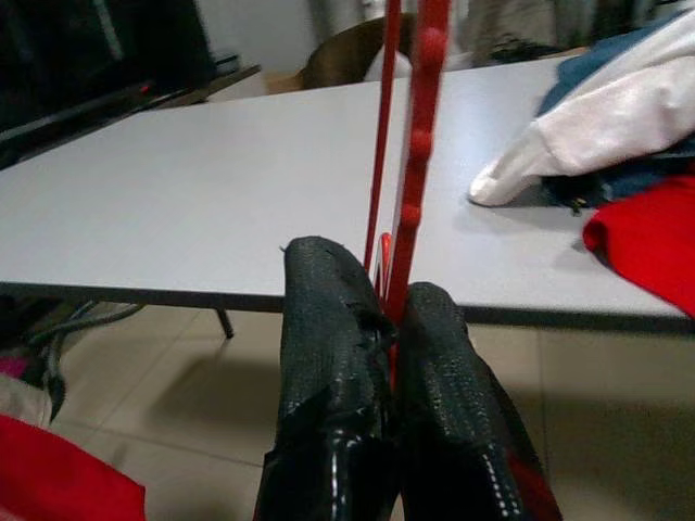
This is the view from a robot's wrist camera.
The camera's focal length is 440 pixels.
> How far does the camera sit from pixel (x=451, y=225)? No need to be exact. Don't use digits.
three hundred nine millimetres
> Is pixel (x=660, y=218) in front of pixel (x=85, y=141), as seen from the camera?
yes
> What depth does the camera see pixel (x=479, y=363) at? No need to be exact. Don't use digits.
sixty-eight millimetres
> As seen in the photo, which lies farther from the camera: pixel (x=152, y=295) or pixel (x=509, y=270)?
pixel (x=152, y=295)
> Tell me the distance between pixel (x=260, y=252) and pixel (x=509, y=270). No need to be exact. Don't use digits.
one hundred seventy-two millimetres
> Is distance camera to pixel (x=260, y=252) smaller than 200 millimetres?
no
